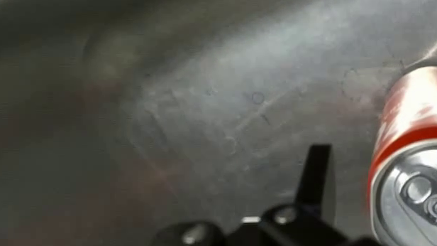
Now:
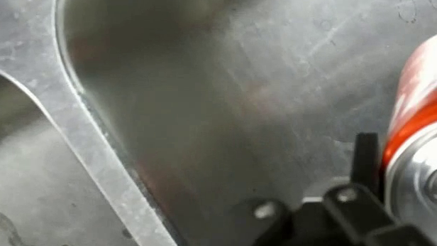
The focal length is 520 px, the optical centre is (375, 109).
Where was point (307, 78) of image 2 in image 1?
[233, 156]
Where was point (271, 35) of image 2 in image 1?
[192, 106]
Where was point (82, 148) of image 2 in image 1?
out of view
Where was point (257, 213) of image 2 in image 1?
on the gripper
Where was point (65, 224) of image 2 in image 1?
out of view
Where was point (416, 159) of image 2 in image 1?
moved
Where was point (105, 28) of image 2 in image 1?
out of view
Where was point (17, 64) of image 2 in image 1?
out of view
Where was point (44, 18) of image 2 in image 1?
out of view
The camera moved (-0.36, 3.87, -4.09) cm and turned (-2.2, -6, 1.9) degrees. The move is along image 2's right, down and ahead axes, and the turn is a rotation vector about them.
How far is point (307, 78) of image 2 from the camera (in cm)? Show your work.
In image 1: (233, 156)
Lens distortion: small
Corrected for the turn = (233, 156) rotated by (2.2, 6, -1.9) degrees = (292, 139)
Parallax in y = 139 - 78 = 61 px
Pixels from centre = 139 - 109 = 30 px
Depth = (focal length * move down - pixels from centre * move ahead) / parallax = (520 * 3.87 - 30 * (-4.09)) / 61 = (2012.4 - (-122.7)) / 61 = 2135.1 / 61 = 35.0 cm
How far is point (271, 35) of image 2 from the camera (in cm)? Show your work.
In image 1: (192, 106)
Lens distortion: small
Corrected for the turn = (192, 106) rotated by (2.2, 6, -1.9) degrees = (251, 91)
Parallax in y = 91 - 35 = 56 px
Pixels from centre = 91 - 109 = -18 px
Depth = (focal length * move down - pixels from centre * move ahead) / parallax = (520 * 3.87 - (-18) * (-4.09)) / 56 = (2012.4 - 73.62) / 56 = 1938.78 / 56 = 34.6 cm
